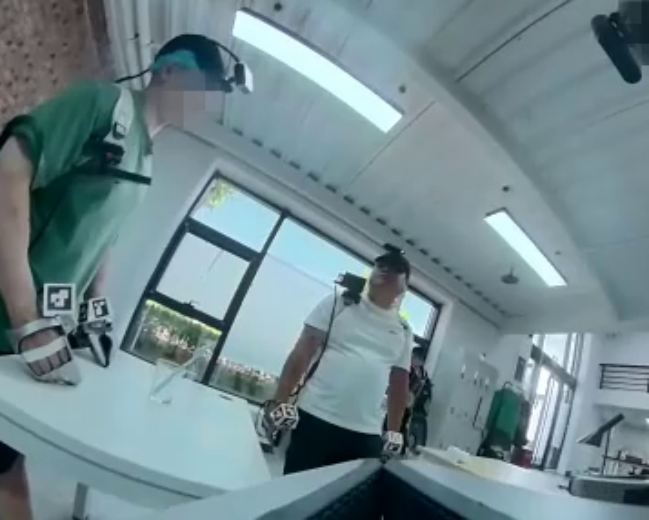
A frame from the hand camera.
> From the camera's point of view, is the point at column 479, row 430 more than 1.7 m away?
yes
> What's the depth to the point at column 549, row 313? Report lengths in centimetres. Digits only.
315.0
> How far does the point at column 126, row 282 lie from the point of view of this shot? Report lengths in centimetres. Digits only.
241.1
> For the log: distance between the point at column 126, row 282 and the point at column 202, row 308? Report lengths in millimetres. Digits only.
789
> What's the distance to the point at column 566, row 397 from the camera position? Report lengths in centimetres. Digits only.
363.5
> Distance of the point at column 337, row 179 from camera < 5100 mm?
yes
